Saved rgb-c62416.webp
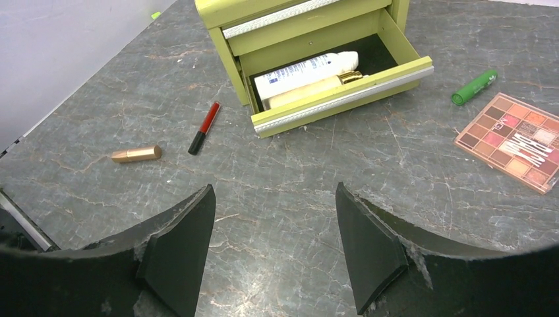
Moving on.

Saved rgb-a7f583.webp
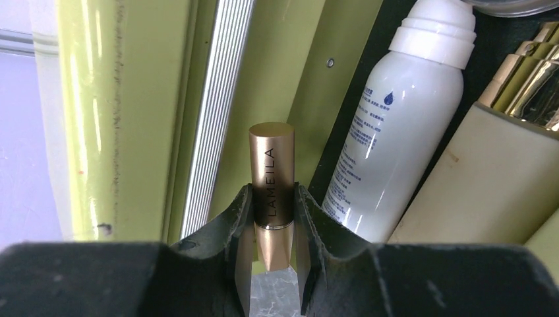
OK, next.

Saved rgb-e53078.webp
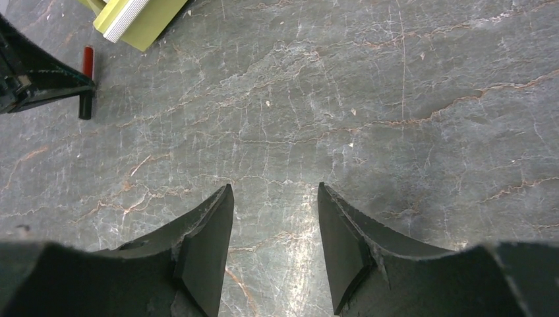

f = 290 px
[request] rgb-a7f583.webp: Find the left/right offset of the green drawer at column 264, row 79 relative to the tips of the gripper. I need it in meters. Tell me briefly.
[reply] Probably 0.005m left.
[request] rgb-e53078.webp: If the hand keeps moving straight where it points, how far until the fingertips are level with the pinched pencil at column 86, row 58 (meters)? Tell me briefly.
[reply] 0.247m or so.
